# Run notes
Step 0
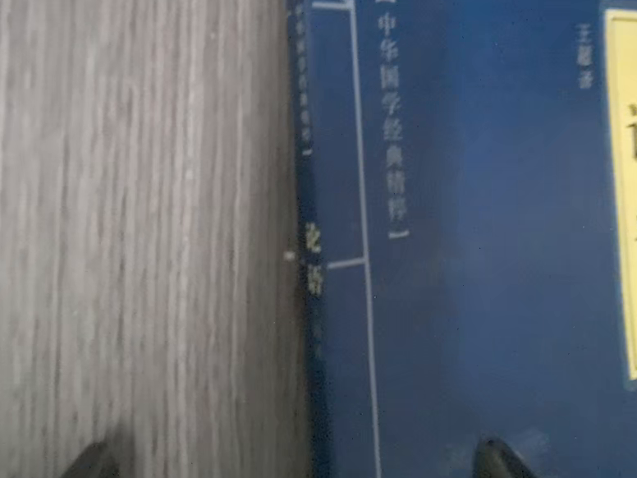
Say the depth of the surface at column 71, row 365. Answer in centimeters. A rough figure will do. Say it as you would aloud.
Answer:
ten centimetres
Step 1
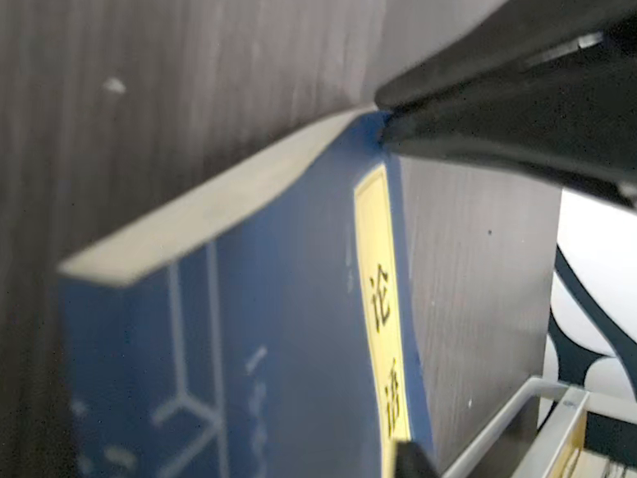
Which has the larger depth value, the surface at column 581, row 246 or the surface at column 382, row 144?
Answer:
the surface at column 581, row 246
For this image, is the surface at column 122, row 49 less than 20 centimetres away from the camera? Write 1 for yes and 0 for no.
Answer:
1
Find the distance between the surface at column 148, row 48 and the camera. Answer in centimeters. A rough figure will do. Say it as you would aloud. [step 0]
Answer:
ten centimetres
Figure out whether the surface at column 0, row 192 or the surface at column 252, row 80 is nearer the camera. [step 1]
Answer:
the surface at column 0, row 192
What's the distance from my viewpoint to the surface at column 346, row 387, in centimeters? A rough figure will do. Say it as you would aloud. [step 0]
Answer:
eleven centimetres
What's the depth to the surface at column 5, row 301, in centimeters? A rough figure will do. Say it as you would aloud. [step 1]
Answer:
eight centimetres
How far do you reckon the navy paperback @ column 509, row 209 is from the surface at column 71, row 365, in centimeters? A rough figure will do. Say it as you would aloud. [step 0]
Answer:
ten centimetres
